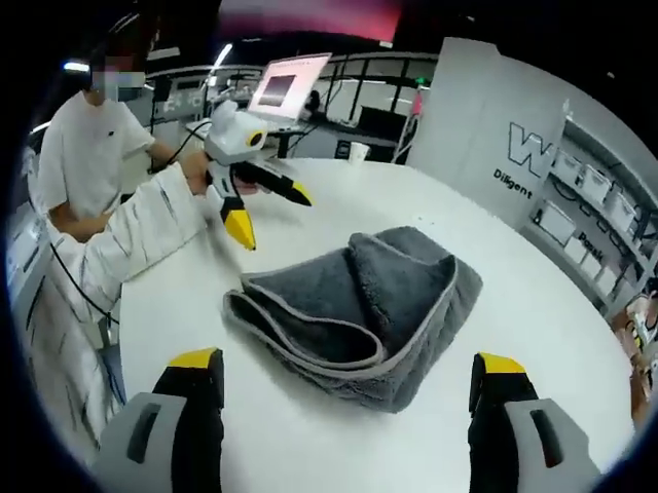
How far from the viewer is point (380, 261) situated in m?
0.257

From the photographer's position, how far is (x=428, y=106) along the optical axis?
2.116 metres

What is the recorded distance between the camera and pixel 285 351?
0.161 m

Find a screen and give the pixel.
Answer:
(288, 87)

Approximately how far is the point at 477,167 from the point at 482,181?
0.171 meters

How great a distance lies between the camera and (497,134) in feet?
5.663

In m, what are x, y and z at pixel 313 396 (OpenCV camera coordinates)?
(-0.024, 0.121, 0.157)

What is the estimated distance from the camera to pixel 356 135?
2.113 meters

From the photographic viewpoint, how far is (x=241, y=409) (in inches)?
5.17

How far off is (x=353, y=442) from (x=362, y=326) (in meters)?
0.110

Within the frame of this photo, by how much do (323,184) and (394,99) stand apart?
374.0cm

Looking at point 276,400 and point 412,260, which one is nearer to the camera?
point 276,400

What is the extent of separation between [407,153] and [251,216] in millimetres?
2766

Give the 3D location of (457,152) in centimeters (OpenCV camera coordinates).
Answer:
(140.8, -125.7, 215.6)

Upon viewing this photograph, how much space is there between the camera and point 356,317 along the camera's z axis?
0.204m

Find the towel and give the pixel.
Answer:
(355,303)

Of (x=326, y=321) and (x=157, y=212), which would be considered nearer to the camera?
(x=326, y=321)

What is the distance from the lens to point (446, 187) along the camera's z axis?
941mm
